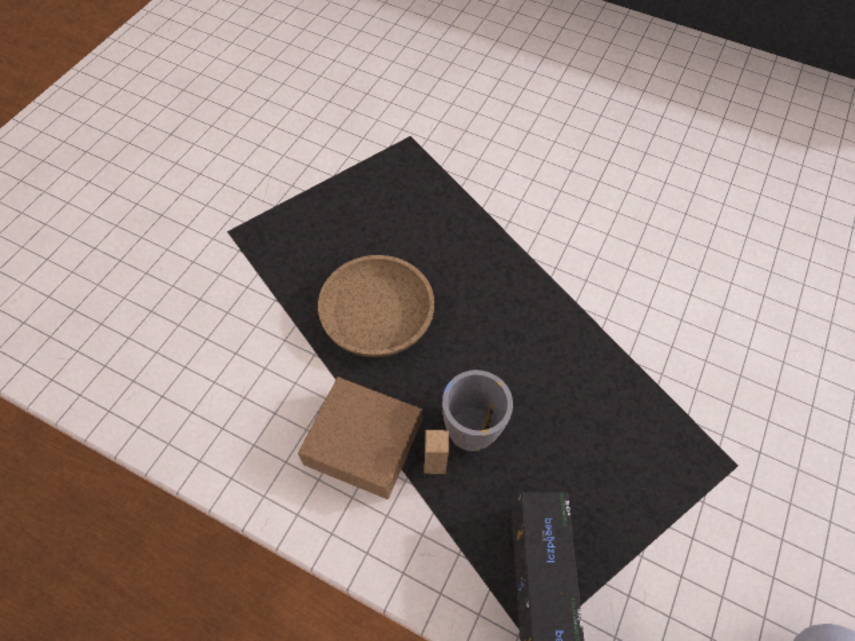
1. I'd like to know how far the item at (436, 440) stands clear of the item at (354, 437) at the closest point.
About 0.012 m
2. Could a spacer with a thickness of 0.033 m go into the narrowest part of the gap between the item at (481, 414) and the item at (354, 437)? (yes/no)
No
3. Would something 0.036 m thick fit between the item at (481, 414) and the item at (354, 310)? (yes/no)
Yes
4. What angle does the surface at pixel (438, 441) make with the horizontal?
About 0 degrees
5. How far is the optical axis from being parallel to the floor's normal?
About 30 degrees
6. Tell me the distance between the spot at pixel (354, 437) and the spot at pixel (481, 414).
About 0.107 m
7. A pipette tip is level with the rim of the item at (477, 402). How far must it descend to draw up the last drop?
About 0.050 m
